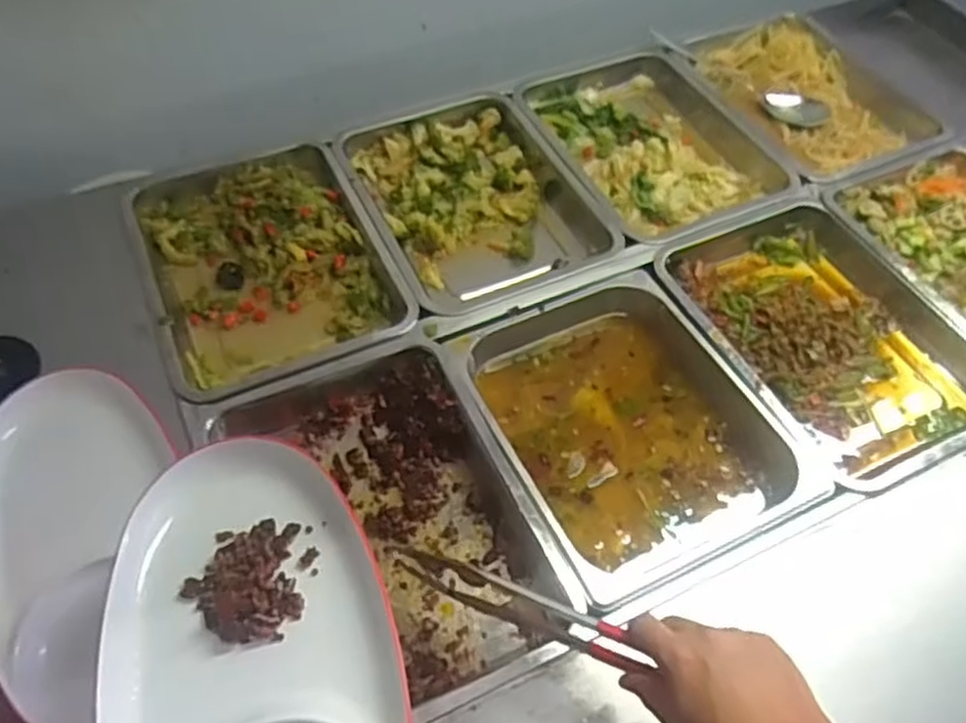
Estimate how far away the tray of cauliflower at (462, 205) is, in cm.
94.9
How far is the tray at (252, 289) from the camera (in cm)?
87.2
